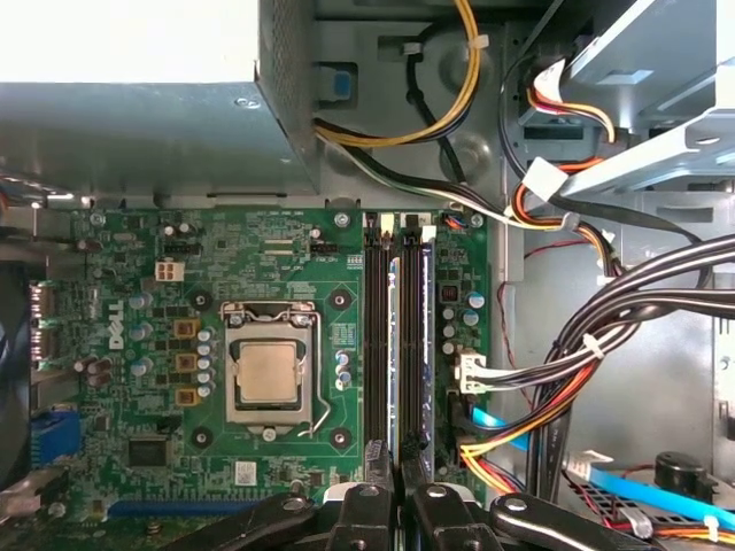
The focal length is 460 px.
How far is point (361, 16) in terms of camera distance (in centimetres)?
25.4

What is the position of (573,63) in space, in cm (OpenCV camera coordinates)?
(8.6, -9.0, 18.6)

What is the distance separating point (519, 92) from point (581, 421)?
0.630ft

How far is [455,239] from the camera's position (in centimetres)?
24.8

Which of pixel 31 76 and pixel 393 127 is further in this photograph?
pixel 393 127

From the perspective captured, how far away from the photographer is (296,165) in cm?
18.7

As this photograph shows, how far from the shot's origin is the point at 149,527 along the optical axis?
223 mm

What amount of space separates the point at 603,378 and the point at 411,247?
145 millimetres

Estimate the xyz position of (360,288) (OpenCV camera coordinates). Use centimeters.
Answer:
(-0.3, 0.4, 24.7)

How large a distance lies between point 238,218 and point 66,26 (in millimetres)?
145

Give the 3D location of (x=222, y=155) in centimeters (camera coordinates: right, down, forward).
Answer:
(-5.4, -4.7, 17.0)

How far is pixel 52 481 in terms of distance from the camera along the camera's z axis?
0.234 m

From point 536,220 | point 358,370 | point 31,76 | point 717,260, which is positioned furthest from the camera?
point 358,370

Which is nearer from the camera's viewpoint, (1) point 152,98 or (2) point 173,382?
(1) point 152,98

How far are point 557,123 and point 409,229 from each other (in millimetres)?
104

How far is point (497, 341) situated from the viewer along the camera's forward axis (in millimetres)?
257

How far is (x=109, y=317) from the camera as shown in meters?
0.246

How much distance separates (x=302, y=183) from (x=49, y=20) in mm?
125

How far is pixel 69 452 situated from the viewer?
0.240 m

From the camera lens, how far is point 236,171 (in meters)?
0.199

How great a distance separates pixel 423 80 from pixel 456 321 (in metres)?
0.137

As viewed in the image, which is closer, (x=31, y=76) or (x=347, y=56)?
(x=31, y=76)

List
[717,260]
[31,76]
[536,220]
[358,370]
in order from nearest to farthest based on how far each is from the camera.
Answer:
1. [31,76]
2. [717,260]
3. [536,220]
4. [358,370]
